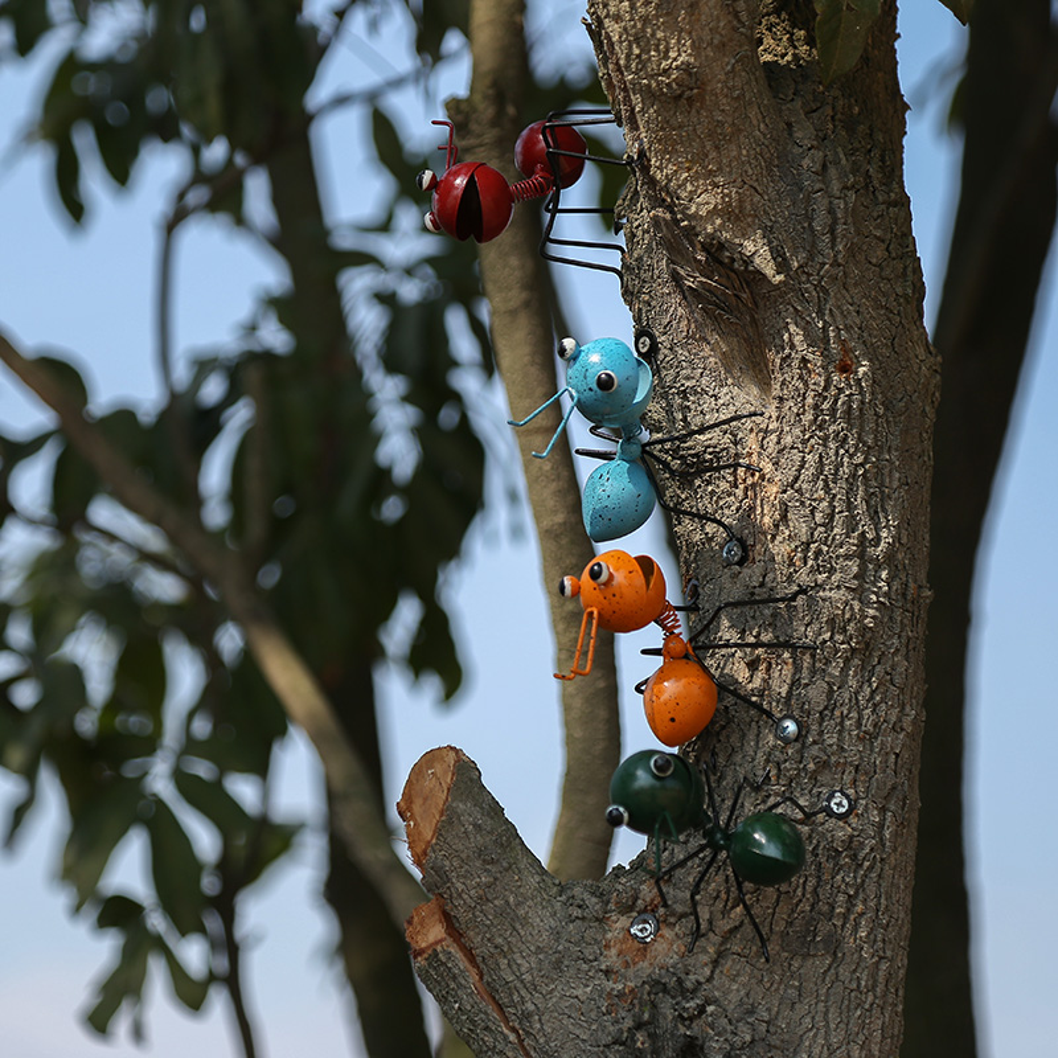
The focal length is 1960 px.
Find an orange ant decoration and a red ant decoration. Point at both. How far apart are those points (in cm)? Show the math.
Orange ant decoration: at (618, 602), depth: about 97.9 cm
Red ant decoration: at (491, 189), depth: about 105.6 cm
Difference in the image plane: about 22.8 cm
Depth difference = 105.6 - 97.9 = 7.7 cm
Straight-line distance = sqrt(difference in the image plane^2 + depth difference^2) = sqrt(22.8^2 + 7.7^2) = 24.1 cm
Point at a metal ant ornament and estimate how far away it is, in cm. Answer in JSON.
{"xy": [622, 411], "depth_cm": 100.1}
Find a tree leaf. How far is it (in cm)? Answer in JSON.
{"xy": [176, 870], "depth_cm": 156.3}
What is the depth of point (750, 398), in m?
1.039
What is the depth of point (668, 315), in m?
1.063
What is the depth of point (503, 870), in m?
1.027
